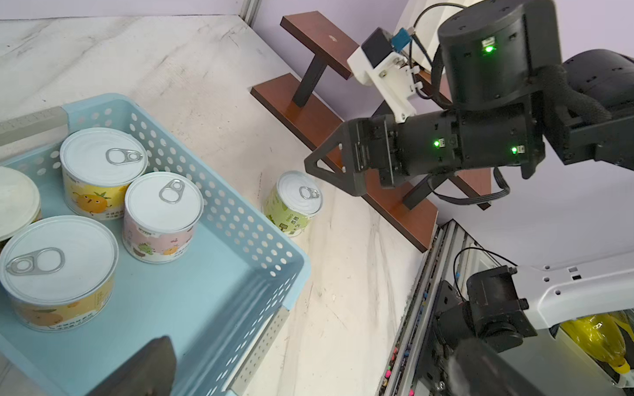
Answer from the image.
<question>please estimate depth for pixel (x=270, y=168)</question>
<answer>approximately 20.3 inches</answer>
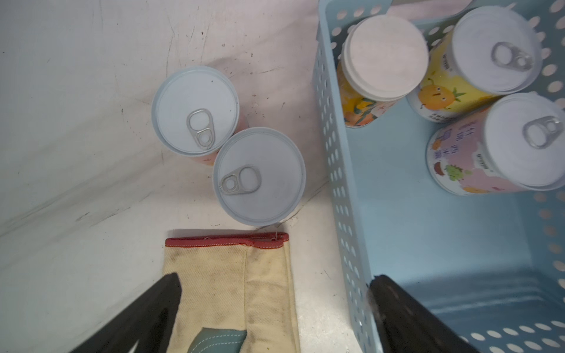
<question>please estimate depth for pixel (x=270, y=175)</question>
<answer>approximately 6.3 inches</answer>
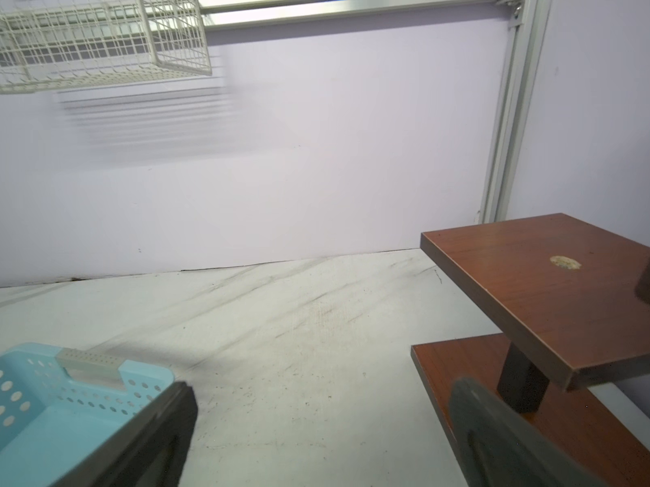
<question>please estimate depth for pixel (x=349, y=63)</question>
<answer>approximately 15.7 inches</answer>
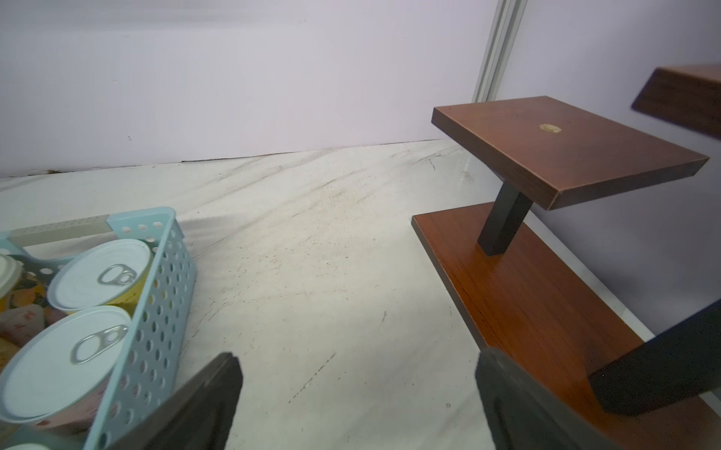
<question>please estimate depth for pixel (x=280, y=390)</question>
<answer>approximately 8.8 inches</answer>
